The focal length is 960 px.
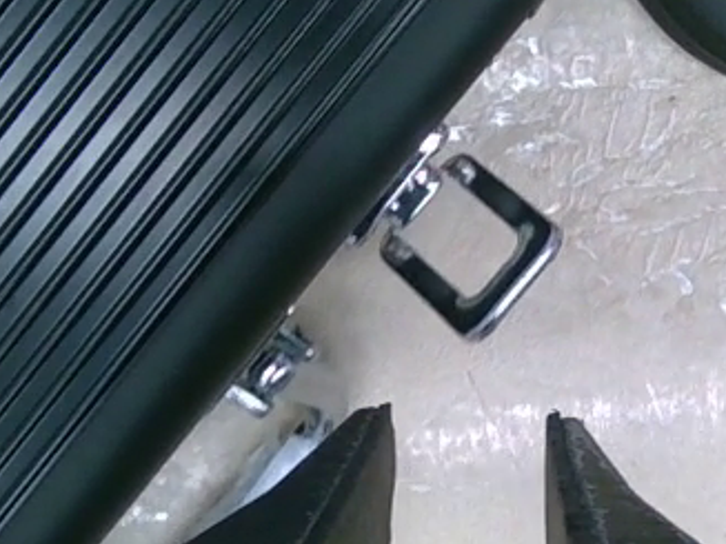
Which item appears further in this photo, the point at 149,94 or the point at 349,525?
the point at 149,94

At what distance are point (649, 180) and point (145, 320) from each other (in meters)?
0.126

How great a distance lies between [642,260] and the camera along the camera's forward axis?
9.04 inches

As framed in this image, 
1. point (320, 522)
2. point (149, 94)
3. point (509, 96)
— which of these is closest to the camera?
point (320, 522)

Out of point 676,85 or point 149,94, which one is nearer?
point 149,94

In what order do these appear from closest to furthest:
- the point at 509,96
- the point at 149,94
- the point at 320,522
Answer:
1. the point at 320,522
2. the point at 149,94
3. the point at 509,96

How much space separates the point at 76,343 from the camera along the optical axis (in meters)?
0.160

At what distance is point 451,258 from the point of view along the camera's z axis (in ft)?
0.744

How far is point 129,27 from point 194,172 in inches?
0.92

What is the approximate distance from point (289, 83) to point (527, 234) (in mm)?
46

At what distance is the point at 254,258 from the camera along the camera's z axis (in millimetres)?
159

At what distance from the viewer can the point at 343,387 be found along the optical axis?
23.2cm

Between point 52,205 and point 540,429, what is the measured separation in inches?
5.24

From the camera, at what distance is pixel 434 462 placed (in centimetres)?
23.8

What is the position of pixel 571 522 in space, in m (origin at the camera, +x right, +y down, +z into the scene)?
(0.022, 0.026, 0.097)

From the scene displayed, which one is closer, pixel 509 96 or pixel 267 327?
pixel 267 327

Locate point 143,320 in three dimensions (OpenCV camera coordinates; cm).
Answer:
(-3.4, 0.8, 16.0)

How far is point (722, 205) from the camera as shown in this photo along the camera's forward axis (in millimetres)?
228

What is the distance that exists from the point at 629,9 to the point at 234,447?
138 millimetres

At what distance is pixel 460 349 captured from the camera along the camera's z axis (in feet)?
0.760

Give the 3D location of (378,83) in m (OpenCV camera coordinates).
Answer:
(0.003, -0.030, 0.154)

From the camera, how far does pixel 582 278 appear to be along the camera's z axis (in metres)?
0.230

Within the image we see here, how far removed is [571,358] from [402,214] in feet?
0.260
